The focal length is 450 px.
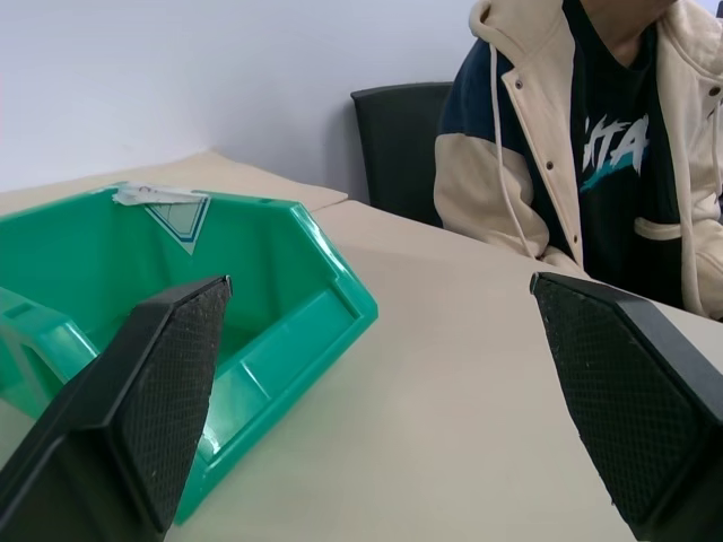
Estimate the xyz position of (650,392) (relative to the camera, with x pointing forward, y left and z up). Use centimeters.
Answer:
(6.4, -4.3, -1.8)

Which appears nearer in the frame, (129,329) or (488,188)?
(129,329)

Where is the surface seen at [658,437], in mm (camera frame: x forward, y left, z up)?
(63, -43, -24)

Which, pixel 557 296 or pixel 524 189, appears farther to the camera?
pixel 524 189

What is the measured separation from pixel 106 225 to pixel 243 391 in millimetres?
187

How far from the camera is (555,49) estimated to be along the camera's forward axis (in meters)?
0.502

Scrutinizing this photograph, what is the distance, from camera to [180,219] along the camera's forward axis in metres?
0.258

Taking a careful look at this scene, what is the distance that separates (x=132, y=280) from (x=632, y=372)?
30.0 centimetres

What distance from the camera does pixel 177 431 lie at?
0.073 metres

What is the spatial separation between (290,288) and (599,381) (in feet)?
0.557

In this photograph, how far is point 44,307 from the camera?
0.461ft

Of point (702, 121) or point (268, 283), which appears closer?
point (268, 283)

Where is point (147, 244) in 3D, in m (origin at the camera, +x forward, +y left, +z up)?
(0.282, 0.132, 0.017)

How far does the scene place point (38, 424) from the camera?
0.183 ft

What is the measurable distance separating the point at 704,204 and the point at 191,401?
762 millimetres

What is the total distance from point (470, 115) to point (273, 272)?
41.5 centimetres

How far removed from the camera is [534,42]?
49.8 cm

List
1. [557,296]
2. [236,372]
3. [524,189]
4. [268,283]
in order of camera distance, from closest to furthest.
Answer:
[557,296] < [236,372] < [268,283] < [524,189]

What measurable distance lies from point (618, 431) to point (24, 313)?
0.160 meters

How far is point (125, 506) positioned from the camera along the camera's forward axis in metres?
0.061

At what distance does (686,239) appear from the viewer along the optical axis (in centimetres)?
59.9

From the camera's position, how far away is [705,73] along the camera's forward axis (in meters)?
0.557

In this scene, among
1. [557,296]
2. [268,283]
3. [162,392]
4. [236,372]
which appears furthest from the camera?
[268,283]
